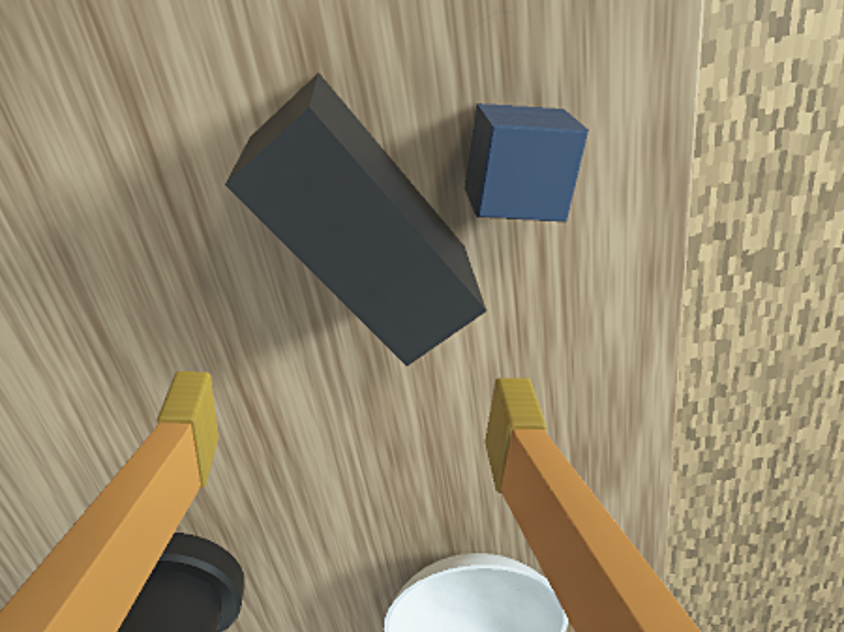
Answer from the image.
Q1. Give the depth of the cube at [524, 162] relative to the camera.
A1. Somewhere near 25.8cm.

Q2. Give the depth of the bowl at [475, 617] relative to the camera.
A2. Somewhere near 46.2cm.

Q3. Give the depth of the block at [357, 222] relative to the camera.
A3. Somewhere near 24.3cm.

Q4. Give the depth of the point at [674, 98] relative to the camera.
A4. Somewhere near 28.2cm.

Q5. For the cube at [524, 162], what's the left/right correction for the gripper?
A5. Just about 6.6cm right.

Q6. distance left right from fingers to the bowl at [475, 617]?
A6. 8.2cm right to line up with the bowl at [475, 617].

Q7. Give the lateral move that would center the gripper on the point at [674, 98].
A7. It's 13.6cm right.

